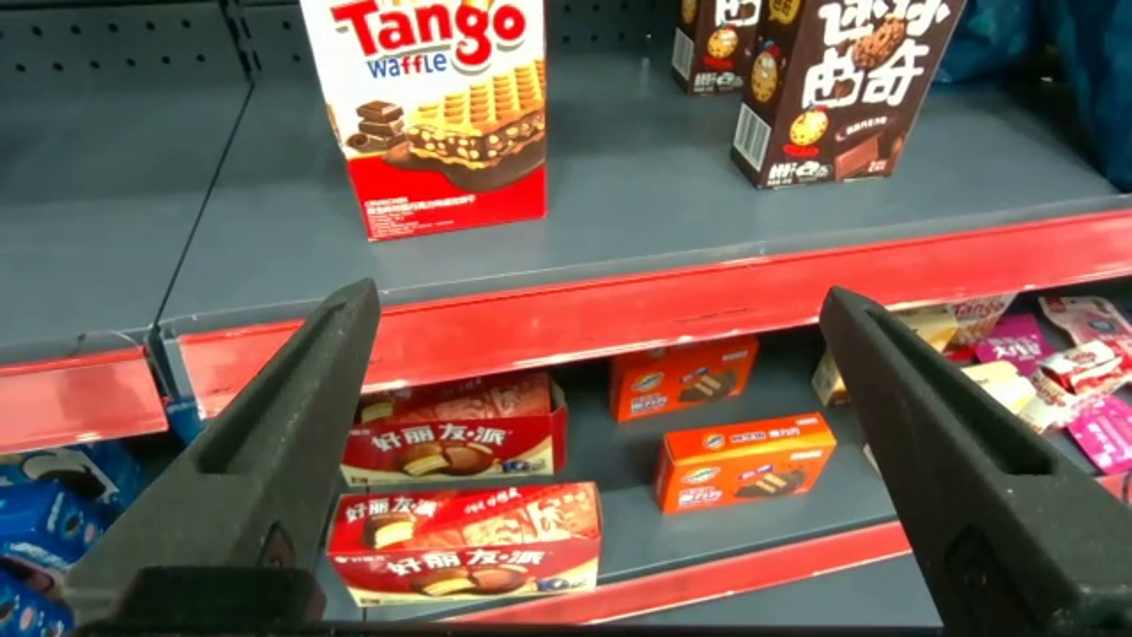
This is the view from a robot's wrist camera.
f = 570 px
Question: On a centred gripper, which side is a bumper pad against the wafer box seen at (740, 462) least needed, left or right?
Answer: left

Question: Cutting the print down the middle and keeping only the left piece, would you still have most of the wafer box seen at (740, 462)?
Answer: no

